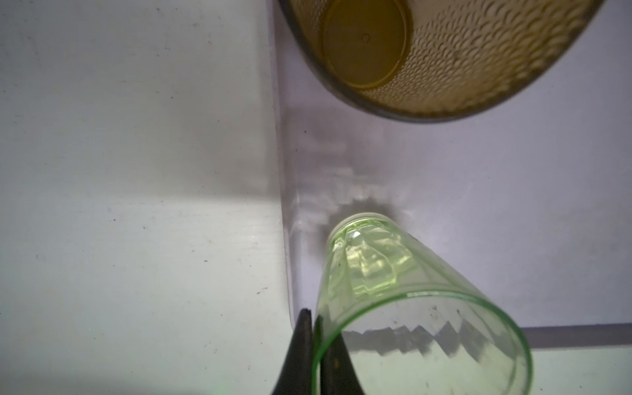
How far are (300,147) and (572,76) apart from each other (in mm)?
152

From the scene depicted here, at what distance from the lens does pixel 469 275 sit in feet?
0.513

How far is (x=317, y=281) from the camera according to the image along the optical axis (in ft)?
0.519

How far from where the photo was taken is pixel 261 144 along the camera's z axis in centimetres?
13.3

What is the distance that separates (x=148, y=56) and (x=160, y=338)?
189 millimetres

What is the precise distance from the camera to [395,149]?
5.19 inches

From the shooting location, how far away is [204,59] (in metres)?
0.119

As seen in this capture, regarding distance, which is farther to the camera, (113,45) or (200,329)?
(200,329)

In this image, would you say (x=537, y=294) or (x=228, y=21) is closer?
(x=228, y=21)

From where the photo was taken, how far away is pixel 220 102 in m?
0.125

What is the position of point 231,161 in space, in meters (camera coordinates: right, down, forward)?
(-0.050, -0.018, 0.136)

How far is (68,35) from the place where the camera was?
115 mm

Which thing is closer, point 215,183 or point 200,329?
point 215,183

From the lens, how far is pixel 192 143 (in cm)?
13.2

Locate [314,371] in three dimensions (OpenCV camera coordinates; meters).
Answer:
(0.000, 0.053, 0.070)

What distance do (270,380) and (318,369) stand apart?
0.531ft

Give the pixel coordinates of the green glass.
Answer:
(393,308)

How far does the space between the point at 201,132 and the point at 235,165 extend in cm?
2.6
